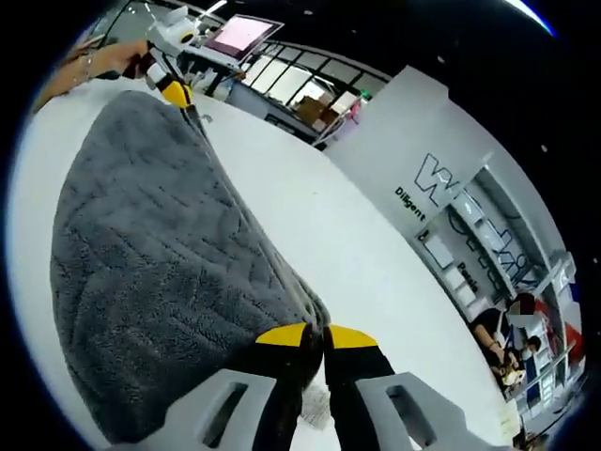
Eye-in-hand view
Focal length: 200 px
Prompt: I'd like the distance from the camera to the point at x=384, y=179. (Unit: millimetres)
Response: Around 2411 millimetres.

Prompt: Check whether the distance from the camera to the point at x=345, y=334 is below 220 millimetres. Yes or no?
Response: Yes.

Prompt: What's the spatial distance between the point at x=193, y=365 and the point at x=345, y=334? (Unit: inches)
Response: Around 3 inches.

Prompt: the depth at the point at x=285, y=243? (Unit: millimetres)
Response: Around 213 millimetres.

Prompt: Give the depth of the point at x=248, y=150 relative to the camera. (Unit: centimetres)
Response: Around 34 centimetres.

